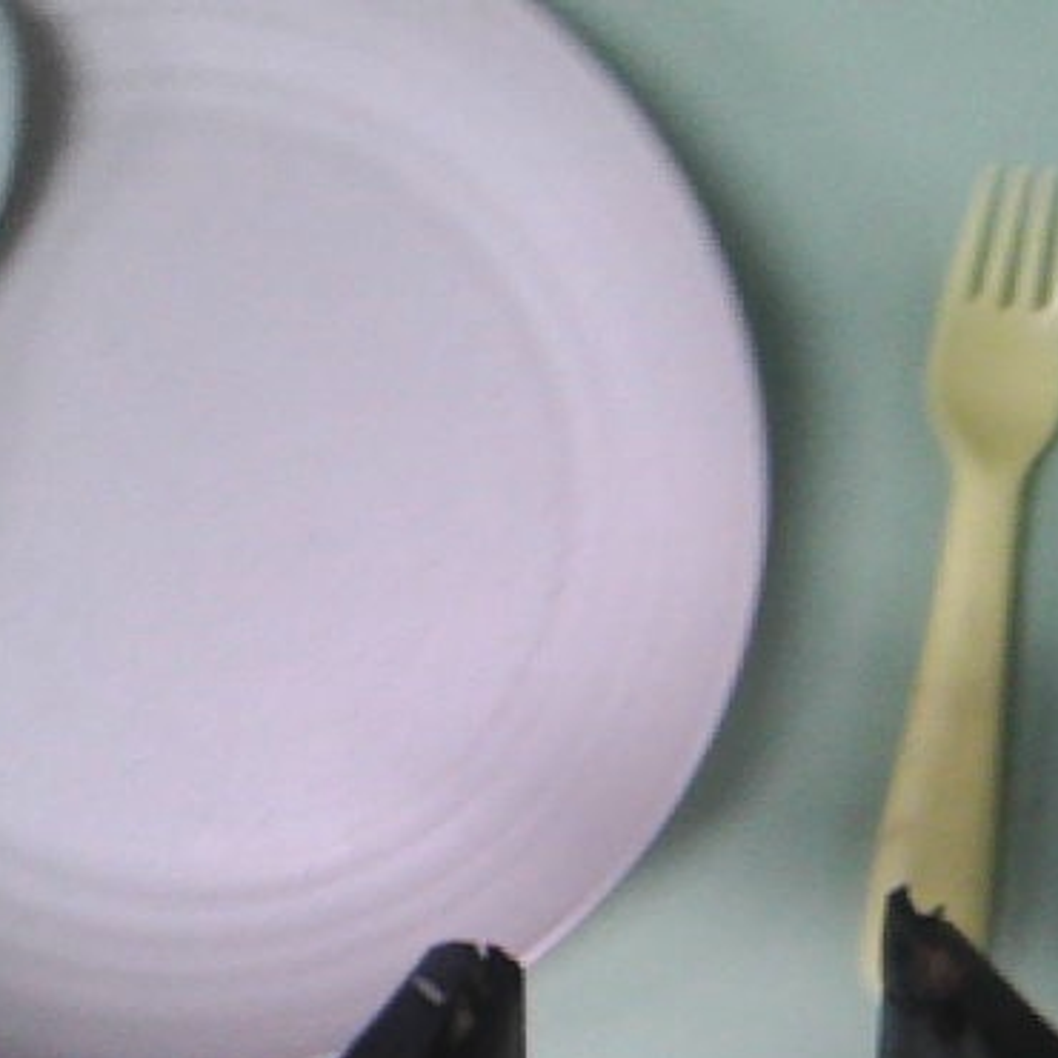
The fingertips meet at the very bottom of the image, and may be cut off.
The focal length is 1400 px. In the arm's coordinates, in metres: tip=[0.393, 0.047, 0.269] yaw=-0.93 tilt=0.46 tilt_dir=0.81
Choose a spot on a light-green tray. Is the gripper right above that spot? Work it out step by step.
Light-green tray: at (704, 1022)
Spot straight below the gripper: (762, 898)
Offset right in the picture ≈ -0.012 m
Offset up in the picture ≈ -0.023 m
Picture right, in the arm's axes = (cos(yaw), sin(yaw)) = (cos(-0.93), sin(-0.93)) = (0.598, -0.802)
Picture up, in the arm's axes = (-sin(yaw), cos(yaw)) = (0.802, 0.598)
Move = offset right × picture right + offset up × picture up = -0.012 × (0.598, -0.802) + (-0.023) × (0.802, 0.598) = (-0.026, -0.004) m
Goal = tip + move = (0.393, 0.047) + (-0.026, -0.004) = (0.367, 0.043) m
Distance to move = √((-0.026)² + (-0.004)²) = 0.026 m
Lined up (within 0.02 m)? 0.026 ≥ 0.02, so no
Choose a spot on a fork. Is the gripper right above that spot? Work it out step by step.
Fork: at (1002, 350)
Spot straight below the gripper: (762, 898)
Offset right in the picture ≈ 0.047 m
Offset up in the picture ≈ 0.102 m
Picture right, in the arm's axes = (cos(yaw), sin(yaw)) = (cos(-0.93), sin(-0.93)) = (0.598, -0.802)
Picture up, in the arm's axes = (-sin(yaw), cos(yaw)) = (0.802, 0.598)
Move = offset right × picture right + offset up × picture up = 0.047 × (0.598, -0.802) + 0.102 × (0.802, 0.598) = (0.110, 0.023) m
Goal = tip + move = (0.393, 0.047) + (0.110, 0.023) = (0.503, 0.070) m
Distance to move = √(0.110² + 0.023²) = 0.112 m
Lined up (within 0.02 m)? 0.112 ≥ 0.02, so no
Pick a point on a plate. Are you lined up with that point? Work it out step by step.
Plate: at (321, 464)
Spot straight below the gripper: (762, 898)
Offset right in the picture ≈ -0.085 m
Offset up in the picture ≈ 0.086 m
Picture right, in the arm's axes = (cos(yaw), sin(yaw)) = (cos(-0.93), sin(-0.93)) = (0.598, -0.802)
Picture up, in the arm's axes = (-sin(yaw), cos(yaw)) = (0.802, 0.598)
Move = offset right × picture right + offset up × picture up = -0.085 × (0.598, -0.802) + 0.086 × (0.802, 0.598) = (0.018, 0.120) m
Goal = tip + move = (0.393, 0.047) + (0.018, 0.120) = (0.411, 0.167) m
Distance to move = √(0.018² + 0.120²) = 0.121 m
Lined up (within 0.02 m)? 0.121 ≥ 0.02, so no
